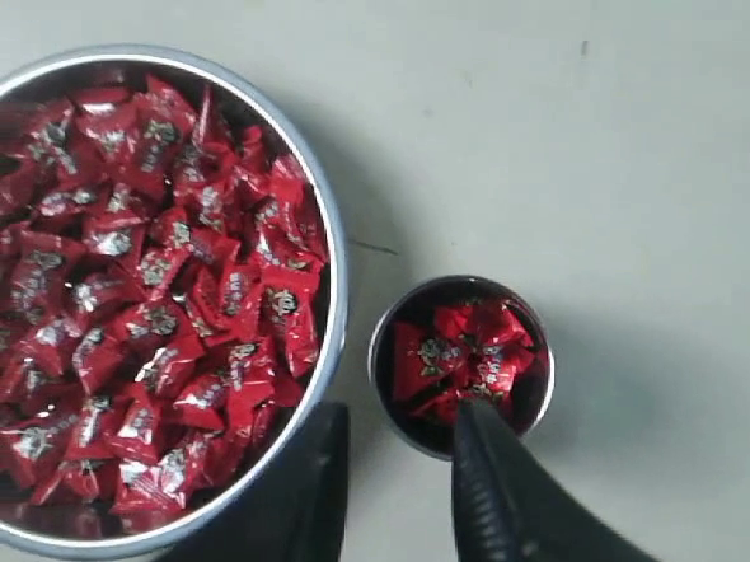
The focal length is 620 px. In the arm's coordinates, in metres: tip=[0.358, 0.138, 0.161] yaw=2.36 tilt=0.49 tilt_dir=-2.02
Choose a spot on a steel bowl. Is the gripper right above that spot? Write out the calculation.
Steel bowl: pixel (69, 533)
Where the gripper would land: (451, 392)
Error right in the picture ≈ -0.168 m
Error up in the picture ≈ -0.067 m
Picture right, in the arm's axes = (cos(yaw), sin(yaw)) = (cos(2.36), sin(2.36)) = (-0.710, 0.704)
Picture up, in the arm's axes = (-sin(yaw), cos(yaw)) = (-0.704, -0.710)
Move = error right × picture right + error up × picture up = -0.168 × (-0.710, 0.704) + (-0.067) × (-0.704, -0.710) = (0.166, -0.071) m
Target = tip + move = (0.358, 0.138) + (0.166, -0.071) = (0.524, 0.067) m
Distance to move = √(0.166² + (-0.071)²) = 0.181 m
Lined up (within 0.02 m)? 0.181 ≥ 0.02, so no
